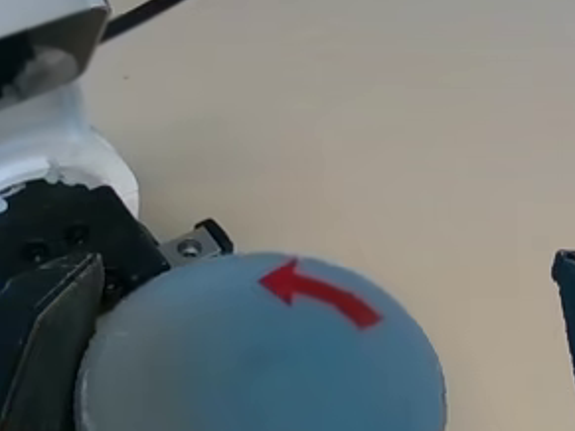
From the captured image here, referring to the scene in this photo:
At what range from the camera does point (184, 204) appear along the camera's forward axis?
45.0 cm

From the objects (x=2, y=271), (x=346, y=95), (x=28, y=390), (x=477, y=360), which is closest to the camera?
(x=28, y=390)

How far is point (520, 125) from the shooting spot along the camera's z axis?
516 mm

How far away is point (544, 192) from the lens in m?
0.465

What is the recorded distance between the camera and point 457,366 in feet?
1.211

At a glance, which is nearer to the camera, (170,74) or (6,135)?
(6,135)

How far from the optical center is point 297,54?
580mm

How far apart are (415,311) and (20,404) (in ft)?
1.053

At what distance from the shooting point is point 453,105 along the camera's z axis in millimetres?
532

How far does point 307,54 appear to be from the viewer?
0.580m

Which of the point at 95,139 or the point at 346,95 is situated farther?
the point at 346,95

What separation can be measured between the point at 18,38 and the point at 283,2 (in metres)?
0.525

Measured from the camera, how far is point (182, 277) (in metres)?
0.126

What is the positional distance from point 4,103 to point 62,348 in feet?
0.255

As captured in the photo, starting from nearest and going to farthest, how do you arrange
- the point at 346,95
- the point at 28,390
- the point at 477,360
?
the point at 28,390, the point at 477,360, the point at 346,95

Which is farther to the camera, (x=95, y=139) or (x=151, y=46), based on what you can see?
(x=151, y=46)

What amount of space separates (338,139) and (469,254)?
122mm

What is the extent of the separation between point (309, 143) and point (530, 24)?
237 millimetres

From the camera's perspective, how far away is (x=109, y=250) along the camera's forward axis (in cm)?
17.7

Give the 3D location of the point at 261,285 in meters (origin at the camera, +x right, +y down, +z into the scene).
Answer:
(-0.004, 0.011, 0.125)

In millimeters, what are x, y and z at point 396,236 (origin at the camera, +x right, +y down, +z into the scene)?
(59, 12, 434)

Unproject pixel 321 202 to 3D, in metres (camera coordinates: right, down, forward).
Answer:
(0.019, -0.007, 0.454)

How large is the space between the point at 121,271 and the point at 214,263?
0.171 feet
